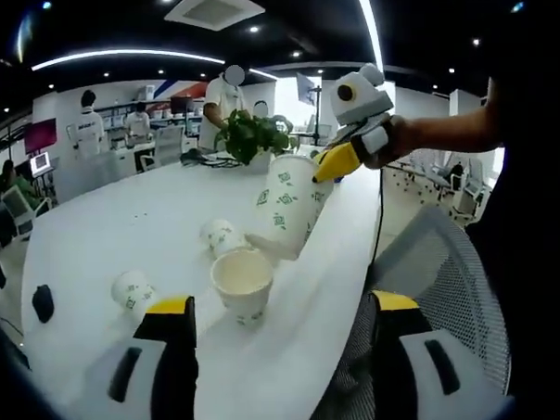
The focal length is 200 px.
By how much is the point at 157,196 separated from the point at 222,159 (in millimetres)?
624

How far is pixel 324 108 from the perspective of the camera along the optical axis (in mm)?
5230

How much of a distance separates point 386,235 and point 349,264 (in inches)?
76.49

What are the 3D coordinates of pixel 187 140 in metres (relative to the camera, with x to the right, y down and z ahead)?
(-1.622, -1.213, 3.017)

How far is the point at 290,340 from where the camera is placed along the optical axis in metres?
0.218

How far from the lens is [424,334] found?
0.172ft

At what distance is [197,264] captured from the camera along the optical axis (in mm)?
343

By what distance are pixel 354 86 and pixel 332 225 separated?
365 mm

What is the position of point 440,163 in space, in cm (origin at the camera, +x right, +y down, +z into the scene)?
(376.3, -105.8, 333.5)

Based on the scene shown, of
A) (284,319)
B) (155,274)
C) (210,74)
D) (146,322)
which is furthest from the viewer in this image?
(210,74)

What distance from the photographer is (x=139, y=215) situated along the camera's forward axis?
1.621 feet

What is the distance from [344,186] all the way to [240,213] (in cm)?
47.9

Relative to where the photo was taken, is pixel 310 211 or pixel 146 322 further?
pixel 310 211

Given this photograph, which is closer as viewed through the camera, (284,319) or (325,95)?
(284,319)

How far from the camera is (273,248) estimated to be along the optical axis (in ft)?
0.546

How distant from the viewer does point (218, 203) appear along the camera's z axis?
0.599 metres

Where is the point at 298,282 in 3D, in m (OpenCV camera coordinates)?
(0.031, 0.124, 0.320)

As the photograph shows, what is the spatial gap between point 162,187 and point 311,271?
699 millimetres

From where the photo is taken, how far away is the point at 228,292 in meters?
0.186

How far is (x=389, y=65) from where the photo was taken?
3.221 meters

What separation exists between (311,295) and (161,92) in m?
6.425

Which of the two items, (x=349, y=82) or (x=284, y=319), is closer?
(x=349, y=82)

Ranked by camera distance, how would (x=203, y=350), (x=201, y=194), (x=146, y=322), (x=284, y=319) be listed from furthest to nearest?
(x=201, y=194), (x=284, y=319), (x=203, y=350), (x=146, y=322)
